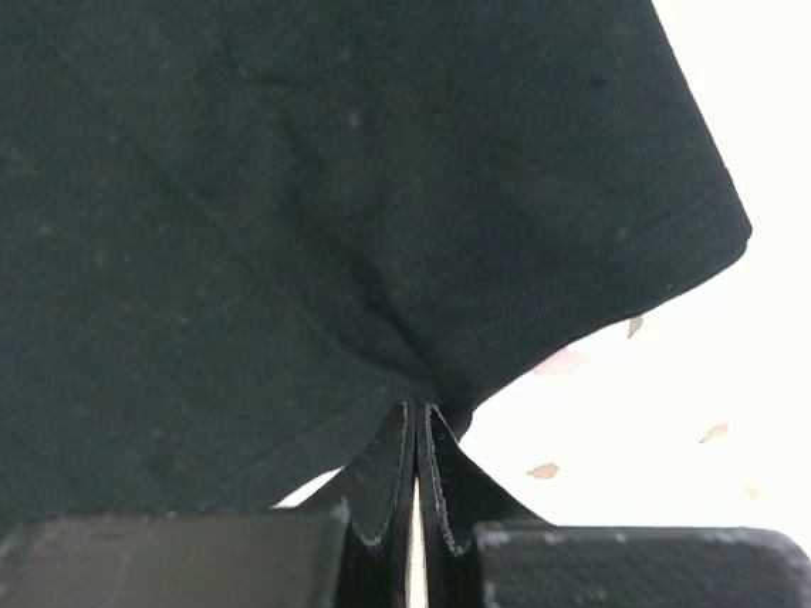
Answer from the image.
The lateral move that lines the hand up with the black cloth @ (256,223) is 0.043 meters left.
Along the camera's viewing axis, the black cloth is 0.152 meters out.
